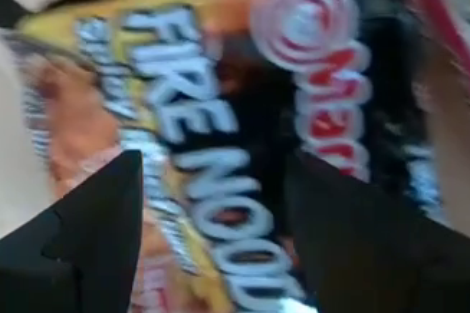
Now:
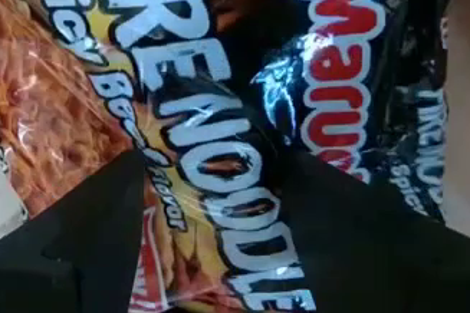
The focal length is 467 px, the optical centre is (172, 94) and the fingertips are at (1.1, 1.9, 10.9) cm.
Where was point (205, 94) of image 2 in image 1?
[217, 147]
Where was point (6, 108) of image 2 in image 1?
[60, 161]
